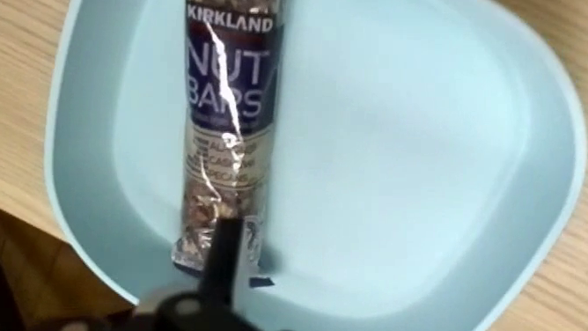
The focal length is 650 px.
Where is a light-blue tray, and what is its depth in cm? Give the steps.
Location: (429, 162)
Endpoints: (58, 52), (566, 221)
Size in the image = √((566 - 58)² + (221 - 52)²) = 535 px
Real size ≈ 19.0 cm
Depth = focal length × real size / size in the image = 650 × 19.0 / 535 = 23.1 cm
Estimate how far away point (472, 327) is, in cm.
26.4
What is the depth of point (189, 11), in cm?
21.6
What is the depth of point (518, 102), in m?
0.226
